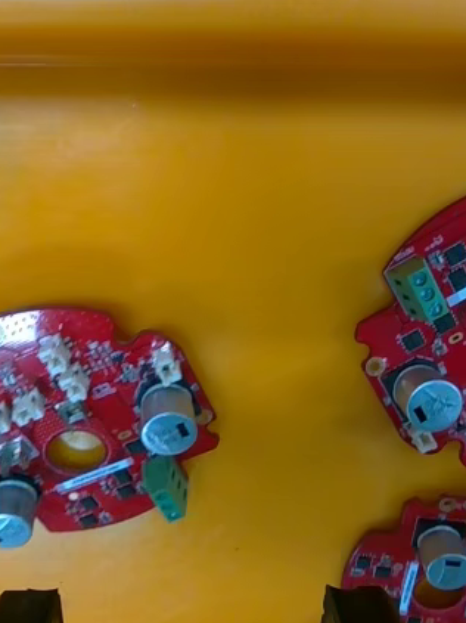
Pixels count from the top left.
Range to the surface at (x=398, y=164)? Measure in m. Around 0.167 m
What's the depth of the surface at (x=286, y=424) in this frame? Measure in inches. Around 7.7 in
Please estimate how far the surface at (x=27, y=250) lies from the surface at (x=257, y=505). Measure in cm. Around 11.9 cm
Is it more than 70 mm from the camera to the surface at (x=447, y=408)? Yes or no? Yes
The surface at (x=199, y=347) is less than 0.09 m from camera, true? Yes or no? No
